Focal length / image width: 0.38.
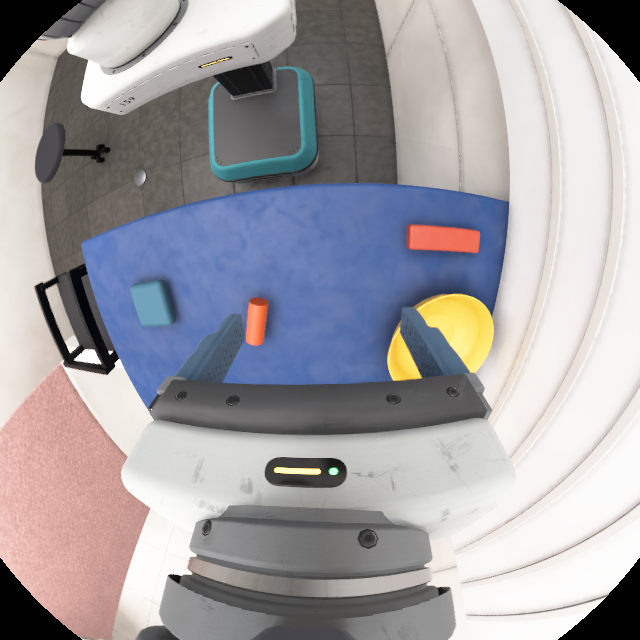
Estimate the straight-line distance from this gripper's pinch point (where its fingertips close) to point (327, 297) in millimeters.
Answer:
202

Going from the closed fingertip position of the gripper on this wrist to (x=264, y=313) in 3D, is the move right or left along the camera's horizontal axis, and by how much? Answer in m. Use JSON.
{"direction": "left", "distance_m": 0.084}

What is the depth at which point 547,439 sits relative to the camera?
0.197 meters

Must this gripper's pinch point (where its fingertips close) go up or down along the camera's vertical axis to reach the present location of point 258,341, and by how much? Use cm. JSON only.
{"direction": "down", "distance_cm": 3.2}

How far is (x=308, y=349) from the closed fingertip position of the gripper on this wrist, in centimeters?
24.8

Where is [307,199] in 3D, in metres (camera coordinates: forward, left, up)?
(0.297, 0.017, 0.163)

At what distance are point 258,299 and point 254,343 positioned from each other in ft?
0.230

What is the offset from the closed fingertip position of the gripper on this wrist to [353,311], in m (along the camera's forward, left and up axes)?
(0.208, -0.051, 0.015)

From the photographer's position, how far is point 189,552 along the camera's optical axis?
119.1 centimetres

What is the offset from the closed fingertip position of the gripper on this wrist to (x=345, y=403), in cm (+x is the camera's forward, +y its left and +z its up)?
(-9.6, -0.7, -2.3)

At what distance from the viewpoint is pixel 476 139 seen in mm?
352

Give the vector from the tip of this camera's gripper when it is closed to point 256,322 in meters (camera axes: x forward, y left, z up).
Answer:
(0.188, 0.096, -0.002)

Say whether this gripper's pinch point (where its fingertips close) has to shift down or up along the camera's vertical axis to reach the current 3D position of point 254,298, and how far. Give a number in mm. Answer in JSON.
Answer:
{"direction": "up", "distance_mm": 35}

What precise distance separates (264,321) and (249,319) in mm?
23

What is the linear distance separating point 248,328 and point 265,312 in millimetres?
39

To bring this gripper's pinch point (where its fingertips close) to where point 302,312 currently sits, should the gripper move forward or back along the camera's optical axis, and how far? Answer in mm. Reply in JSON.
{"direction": "forward", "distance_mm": 211}

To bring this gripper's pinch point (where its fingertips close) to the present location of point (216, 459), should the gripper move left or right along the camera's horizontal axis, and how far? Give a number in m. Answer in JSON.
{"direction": "left", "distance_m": 0.027}

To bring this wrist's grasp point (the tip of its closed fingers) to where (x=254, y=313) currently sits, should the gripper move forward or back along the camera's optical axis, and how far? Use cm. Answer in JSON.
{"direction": "forward", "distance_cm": 18.1}

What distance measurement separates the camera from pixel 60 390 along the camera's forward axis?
0.729 meters

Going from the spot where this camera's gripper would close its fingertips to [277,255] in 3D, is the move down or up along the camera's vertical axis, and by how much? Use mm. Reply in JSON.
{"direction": "up", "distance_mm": 95}
